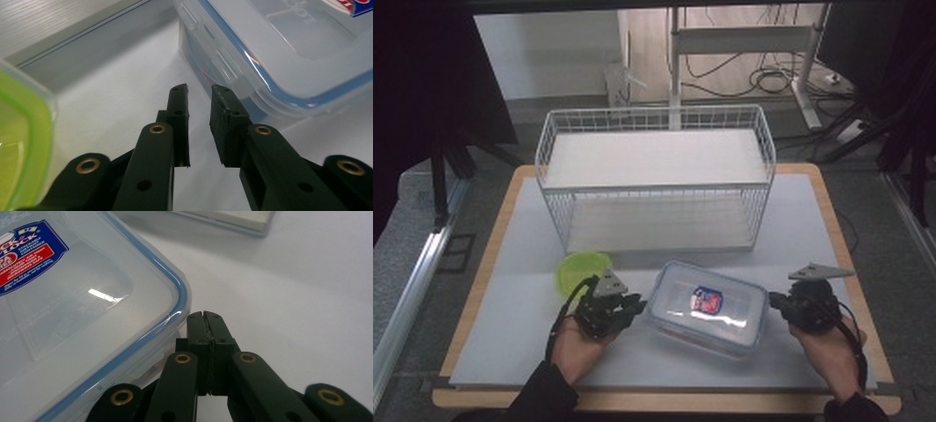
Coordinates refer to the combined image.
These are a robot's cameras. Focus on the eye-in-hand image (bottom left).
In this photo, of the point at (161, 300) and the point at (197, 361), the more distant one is the point at (161, 300).
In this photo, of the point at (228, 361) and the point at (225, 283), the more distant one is the point at (225, 283).
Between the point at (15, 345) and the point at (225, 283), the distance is 7.7 in.
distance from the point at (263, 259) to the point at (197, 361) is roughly 5.9 in
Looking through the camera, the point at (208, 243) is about 7.9 in away.
